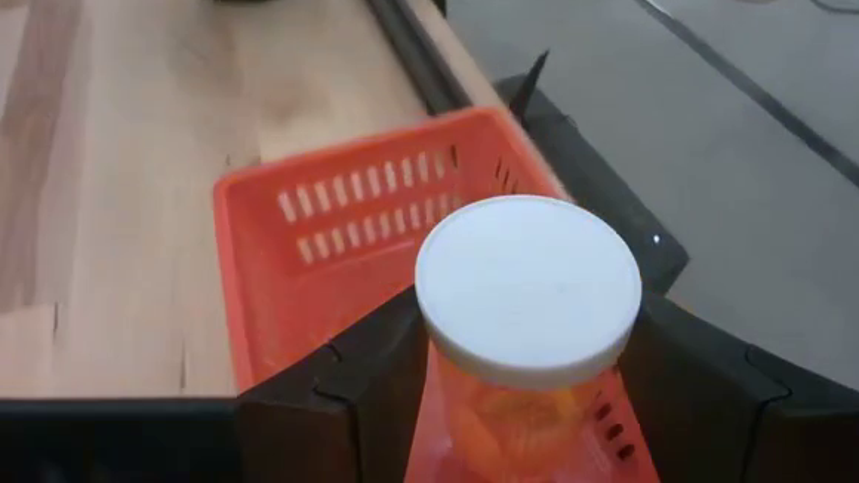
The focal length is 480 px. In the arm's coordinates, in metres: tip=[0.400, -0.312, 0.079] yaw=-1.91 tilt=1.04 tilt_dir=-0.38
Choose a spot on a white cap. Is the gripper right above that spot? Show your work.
White cap: pixel (527, 282)
Going straight down, the gripper lands at: (521, 301)
Error right in the image ≈ -0.002 m
Error up in the image ≈ -0.007 m, after correcting for the viewing angle (in raw pixels, the point is above the landing spot)
Image right, in the arm's axes = (cos(yaw), sin(yaw)) = (cos(-1.91), sin(-1.91)) = (-0.333, -0.943)
Image up, in the arm's axes = (-sin(yaw), cos(yaw)) = (0.943, -0.333)
Move = error right * image right + error up * image up = -0.002 * (-0.333, -0.943) + (-0.007) * (0.943, -0.333) = (-0.006, 0.004) m
Goal = tip + move = (0.400, -0.312) + (-0.006, 0.004) = (0.394, -0.308) m
Length of the move = sqrt((-0.006)^2 + 0.004^2) = 0.007 m
Lined up (within 0.02 m)? 0.007 < 0.02, so yes
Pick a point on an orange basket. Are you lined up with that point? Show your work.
Orange basket: pixel (328, 215)
Going straight down, the gripper lands at: (521, 301)
Error right in the image ≈ -0.066 m
Error up in the image ≈ 0.068 m
Image right, in the arm's axes = (cos(yaw), sin(yaw)) = (cos(-1.91), sin(-1.91)) = (-0.333, -0.943)
Image up, in the arm's axes = (-sin(yaw), cos(yaw)) = (0.943, -0.333)
Move = error right * image right + error up * image up = -0.066 * (-0.333, -0.943) + 0.068 * (0.943, -0.333) = (0.086, 0.040) m
Goal = tip + move = (0.400, -0.312) + (0.086, 0.040) = (0.486, -0.272) m
Length of the move = sqrt(0.086^2 + 0.040^2) = 0.095 m
Lined up (within 0.02 m)? 0.095 >= 0.02, so no
